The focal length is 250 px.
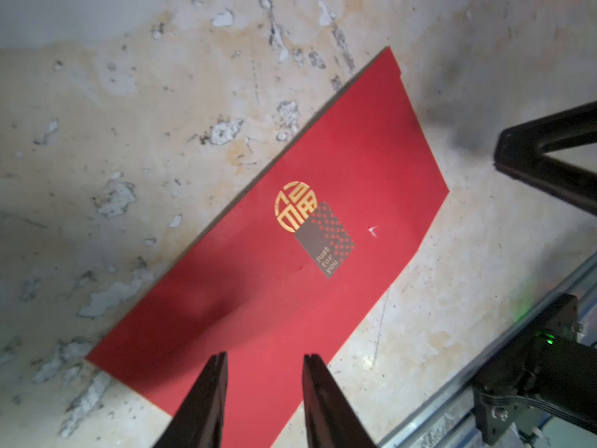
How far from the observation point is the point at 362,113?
0.523 feet

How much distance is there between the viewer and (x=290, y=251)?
139 millimetres

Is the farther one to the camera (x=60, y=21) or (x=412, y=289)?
(x=412, y=289)

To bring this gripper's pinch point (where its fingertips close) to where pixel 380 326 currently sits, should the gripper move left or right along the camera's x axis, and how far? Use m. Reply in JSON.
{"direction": "right", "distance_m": 0.067}

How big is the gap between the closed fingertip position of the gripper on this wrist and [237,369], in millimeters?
45

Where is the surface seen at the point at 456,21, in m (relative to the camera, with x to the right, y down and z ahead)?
(0.115, -0.140, 0.201)

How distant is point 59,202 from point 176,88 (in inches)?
2.50

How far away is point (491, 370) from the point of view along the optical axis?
0.845 feet

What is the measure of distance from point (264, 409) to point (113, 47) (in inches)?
7.01

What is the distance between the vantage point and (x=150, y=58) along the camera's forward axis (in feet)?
0.320

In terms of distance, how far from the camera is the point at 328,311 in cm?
15.7

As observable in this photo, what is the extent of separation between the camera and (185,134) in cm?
10.7

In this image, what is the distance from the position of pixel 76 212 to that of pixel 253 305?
8.7cm

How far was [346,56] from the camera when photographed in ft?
0.493

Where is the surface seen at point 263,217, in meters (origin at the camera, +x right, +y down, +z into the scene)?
(-0.019, -0.003, 0.129)

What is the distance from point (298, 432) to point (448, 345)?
0.151 metres

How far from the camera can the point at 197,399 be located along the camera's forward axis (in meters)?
0.070

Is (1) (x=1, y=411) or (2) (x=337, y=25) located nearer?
(1) (x=1, y=411)

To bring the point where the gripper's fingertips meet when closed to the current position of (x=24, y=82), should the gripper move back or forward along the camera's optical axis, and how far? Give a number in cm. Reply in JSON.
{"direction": "back", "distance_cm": 1.7}

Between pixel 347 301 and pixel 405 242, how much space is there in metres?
0.062

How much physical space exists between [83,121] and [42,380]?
0.314ft

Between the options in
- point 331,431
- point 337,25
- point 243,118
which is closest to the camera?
point 331,431

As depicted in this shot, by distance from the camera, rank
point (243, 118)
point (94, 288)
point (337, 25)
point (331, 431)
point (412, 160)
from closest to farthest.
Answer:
point (331, 431) < point (94, 288) < point (243, 118) < point (337, 25) < point (412, 160)

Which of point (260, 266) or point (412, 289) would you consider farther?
point (412, 289)

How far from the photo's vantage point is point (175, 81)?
103mm

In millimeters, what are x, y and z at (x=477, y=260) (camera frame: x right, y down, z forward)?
(157, 31, 243)

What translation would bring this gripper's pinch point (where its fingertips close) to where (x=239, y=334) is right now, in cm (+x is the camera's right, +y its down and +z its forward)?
(-2.0, 0.3, 3.3)
